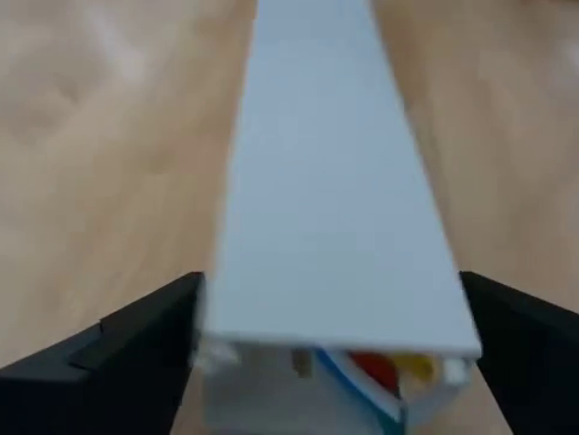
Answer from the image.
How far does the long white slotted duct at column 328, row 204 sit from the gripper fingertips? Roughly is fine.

about 0.03 metres

